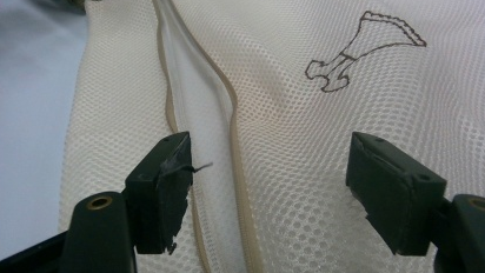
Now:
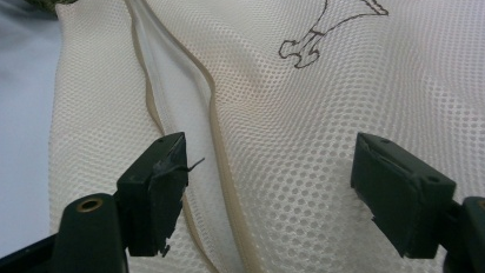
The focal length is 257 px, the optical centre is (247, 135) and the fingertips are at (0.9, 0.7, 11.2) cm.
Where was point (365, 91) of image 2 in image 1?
[398, 129]
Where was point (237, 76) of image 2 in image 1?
[260, 92]
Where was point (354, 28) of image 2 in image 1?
[389, 58]
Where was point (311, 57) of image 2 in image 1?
[340, 82]
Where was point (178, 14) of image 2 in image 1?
[205, 22]
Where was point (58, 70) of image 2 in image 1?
[80, 67]
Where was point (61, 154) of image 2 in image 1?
[76, 156]
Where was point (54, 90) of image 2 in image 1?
[75, 87]
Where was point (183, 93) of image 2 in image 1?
[203, 104]
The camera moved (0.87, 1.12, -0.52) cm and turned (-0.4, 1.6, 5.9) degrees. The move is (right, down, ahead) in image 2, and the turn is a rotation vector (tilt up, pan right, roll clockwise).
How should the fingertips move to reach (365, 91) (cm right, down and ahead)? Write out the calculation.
In image 1: (398, 129)
Lens distortion: small
With the camera's turn undone = (398, 129) rotated by (0.4, -1.6, -5.9) degrees = (387, 112)
Disparity in x = 387 - 365 = 22 px
Pixels from centre = 387 - 247 = 140 px
Depth = (focal length × move right - pixels from centre × move ahead) / disparity = (257 × 0.87 - 140 × (-0.52)) / 22 = (223.59 - (-72.8)) / 22 = 296.39 / 22 = 13.5 cm
Right of the camera = (x - centre x) × depth / focal length = (365 - 247) × 13.5 / 257 = 6.2 cm
Down from the camera = (y - centre y) × depth / focal length = (91 - 135) × 13.5 / 257 = -2.3 cm
Offset = (right, down, depth) - fingertips = (6.2, -2.3, 13.5) - (0.9, 0.7, 11.2) = (5.3, -3.0, 2.3) cm
Would the fingertips close on that exact spot? no
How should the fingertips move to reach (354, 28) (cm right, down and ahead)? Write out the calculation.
In image 1: (389, 58)
Lens distortion: small
With the camera's turn undone = (389, 58) rotated by (0.4, -1.6, -5.9) degrees = (372, 44)
Disparity in x = 372 - 354 = 18 px
Pixels from centre = 372 - 247 = 125 px
Depth = (focal length × move right - pixels from centre × move ahead) / disparity = (257 × 0.87 - 125 × (-0.52)) / 18 = (223.59 - (-65)) / 18 = 288.59 / 18 = 16.0 cm
Right of the camera = (x - centre x) × depth / focal length = (354 - 247) × 16.0 / 257 = 6.7 cm
Down from the camera = (y - centre y) × depth / focal length = (28 - 135) × 16.0 / 257 = -6.7 cm
Offset = (right, down, depth) - fingertips = (6.7, -6.7, 16.0) - (0.9, 0.7, 11.2) = (5.8, -7.4, 4.8) cm
Would the fingertips close on that exact spot? no
